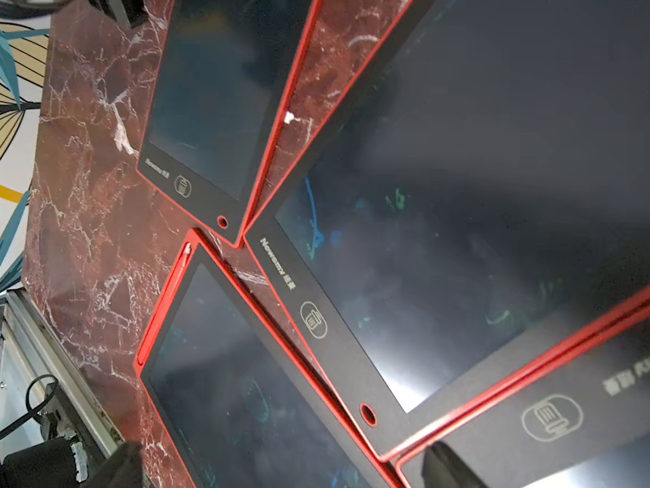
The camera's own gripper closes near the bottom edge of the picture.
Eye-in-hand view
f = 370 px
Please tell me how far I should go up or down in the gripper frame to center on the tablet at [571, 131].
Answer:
0.062 m up
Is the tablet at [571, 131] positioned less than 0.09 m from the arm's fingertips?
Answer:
nope
